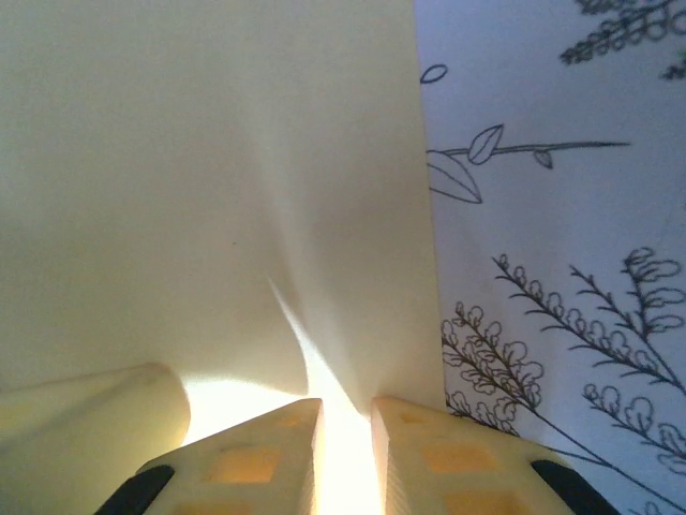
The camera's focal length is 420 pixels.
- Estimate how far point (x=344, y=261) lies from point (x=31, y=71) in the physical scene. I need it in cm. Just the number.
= 8.2
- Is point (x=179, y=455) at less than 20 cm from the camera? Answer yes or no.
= yes
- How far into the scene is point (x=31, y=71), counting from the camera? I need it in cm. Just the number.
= 9.2
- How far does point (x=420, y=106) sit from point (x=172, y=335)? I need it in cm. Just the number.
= 8.6
